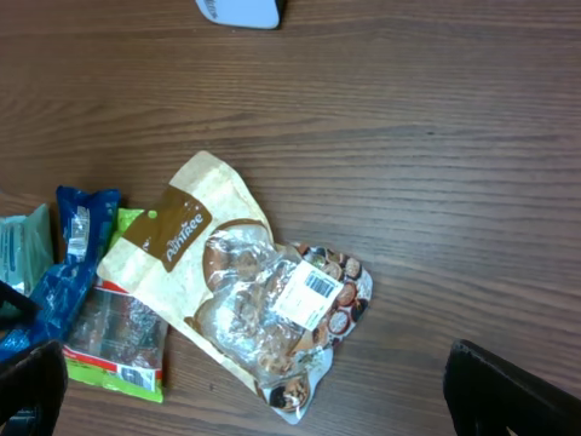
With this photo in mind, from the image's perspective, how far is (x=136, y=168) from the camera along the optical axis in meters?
0.418

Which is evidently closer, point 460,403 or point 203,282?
point 460,403

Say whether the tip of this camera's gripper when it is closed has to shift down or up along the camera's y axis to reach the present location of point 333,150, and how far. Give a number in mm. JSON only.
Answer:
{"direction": "up", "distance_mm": 97}

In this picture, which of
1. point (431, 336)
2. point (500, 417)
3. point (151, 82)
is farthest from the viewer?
point (151, 82)

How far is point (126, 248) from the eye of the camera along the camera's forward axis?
14.12 inches

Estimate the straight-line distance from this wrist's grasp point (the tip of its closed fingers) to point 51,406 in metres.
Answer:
0.047

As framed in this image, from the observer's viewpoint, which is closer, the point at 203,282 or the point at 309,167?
the point at 203,282

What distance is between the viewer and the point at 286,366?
336mm

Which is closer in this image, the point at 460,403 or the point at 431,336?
the point at 460,403

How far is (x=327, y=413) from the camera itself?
34.3 centimetres

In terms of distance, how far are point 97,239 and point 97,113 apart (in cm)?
15.8

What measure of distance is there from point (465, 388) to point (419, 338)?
261 millimetres

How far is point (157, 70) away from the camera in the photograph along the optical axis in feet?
1.399

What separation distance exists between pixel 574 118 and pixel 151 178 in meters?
0.383

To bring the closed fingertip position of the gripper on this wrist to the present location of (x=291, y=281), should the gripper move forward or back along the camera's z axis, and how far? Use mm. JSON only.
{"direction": "forward", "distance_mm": 241}

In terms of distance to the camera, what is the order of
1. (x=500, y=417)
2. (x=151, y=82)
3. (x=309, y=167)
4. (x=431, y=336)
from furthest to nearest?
(x=151, y=82)
(x=309, y=167)
(x=431, y=336)
(x=500, y=417)

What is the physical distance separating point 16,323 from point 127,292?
0.101 metres

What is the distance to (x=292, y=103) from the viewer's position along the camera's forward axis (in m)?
0.385

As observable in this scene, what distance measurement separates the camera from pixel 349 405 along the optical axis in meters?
0.341

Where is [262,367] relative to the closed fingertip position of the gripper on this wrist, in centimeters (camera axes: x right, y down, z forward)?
(-1.6, 9.4, 24.1)

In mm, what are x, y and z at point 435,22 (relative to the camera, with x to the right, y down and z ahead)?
(129, -176, 363)

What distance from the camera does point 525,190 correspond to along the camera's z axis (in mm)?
330

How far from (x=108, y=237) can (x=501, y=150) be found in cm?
37.5

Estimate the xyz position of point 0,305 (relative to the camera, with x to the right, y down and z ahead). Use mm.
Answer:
(-218, 66, 274)

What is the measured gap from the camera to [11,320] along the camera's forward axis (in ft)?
0.930

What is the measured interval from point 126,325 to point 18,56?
15.47 inches

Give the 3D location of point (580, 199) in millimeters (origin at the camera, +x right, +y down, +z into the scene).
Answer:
(221, -15, 321)
